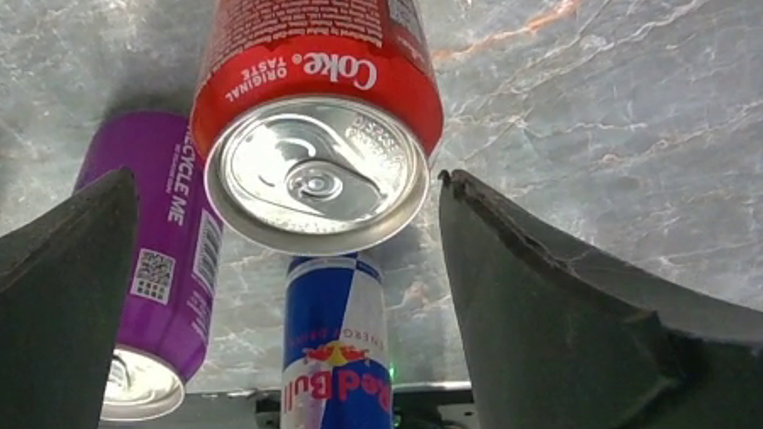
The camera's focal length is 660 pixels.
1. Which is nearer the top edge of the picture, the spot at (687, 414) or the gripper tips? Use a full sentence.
The gripper tips are closer to the top edge than the spot at (687, 414).
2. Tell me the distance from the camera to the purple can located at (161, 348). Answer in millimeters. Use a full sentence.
In camera coordinates, the purple can located at (161, 348) has a depth of 219 millimetres.
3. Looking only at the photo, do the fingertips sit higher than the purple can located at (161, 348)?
Yes.
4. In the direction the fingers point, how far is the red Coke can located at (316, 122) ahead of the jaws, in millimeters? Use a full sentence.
Counting only the direction the gripper points, the red Coke can located at (316, 122) is ahead of the jaw tips by 12 millimetres.
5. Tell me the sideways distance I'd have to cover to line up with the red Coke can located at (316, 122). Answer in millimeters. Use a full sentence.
To be in line with the red Coke can located at (316, 122), the fingertips should slide 7 millimetres right.
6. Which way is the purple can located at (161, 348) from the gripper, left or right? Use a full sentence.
To line up with the purple can located at (161, 348), the gripper must shift left.
